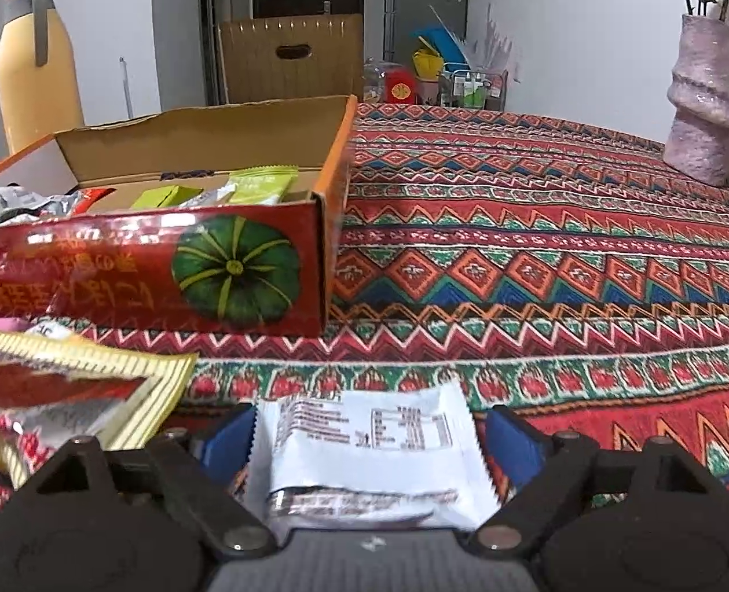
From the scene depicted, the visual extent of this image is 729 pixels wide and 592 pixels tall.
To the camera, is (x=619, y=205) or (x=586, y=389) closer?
(x=586, y=389)

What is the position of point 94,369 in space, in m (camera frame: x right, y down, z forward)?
(-0.110, 0.029, 0.149)

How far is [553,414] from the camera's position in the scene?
0.16 metres

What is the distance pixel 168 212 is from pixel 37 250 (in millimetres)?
85

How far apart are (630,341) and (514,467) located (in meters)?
0.14

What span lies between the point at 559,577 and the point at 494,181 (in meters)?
0.37

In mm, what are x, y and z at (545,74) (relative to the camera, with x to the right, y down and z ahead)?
(646, -808, 1311)

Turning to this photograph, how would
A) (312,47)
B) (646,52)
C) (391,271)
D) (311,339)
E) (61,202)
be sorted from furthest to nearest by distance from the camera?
(312,47) → (646,52) → (61,202) → (391,271) → (311,339)

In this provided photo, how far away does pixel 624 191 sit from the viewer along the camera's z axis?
375 mm

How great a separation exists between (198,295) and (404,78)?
1.81 meters

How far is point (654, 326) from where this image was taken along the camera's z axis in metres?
0.21

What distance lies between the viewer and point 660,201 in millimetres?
367

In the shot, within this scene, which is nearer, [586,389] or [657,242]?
[586,389]

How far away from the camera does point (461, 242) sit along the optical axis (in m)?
0.28

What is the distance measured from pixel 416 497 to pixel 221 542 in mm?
72

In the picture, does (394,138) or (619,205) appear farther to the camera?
(394,138)

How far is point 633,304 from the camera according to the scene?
8.83 inches

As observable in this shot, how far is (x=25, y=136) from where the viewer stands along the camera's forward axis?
1.522 ft

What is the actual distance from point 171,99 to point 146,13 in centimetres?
66.6

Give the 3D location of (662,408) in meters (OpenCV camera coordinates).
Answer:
(0.137, 0.051, 0.159)

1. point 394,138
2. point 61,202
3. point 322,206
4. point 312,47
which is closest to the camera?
point 322,206

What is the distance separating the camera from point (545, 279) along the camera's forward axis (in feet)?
0.80

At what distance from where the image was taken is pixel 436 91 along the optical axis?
1896 mm
